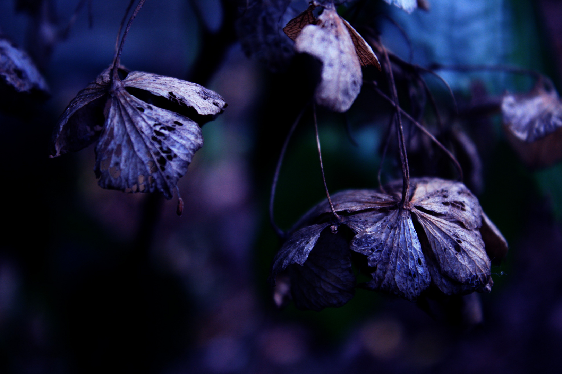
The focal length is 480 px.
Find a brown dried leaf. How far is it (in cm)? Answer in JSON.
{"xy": [138, 129], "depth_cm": 9.0}
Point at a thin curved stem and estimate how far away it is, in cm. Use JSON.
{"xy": [399, 133], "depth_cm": 10.8}
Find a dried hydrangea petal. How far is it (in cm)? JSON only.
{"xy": [144, 146], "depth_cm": 8.8}
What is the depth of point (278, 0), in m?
0.114
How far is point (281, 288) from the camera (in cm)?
11.4
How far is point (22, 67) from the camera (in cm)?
11.4
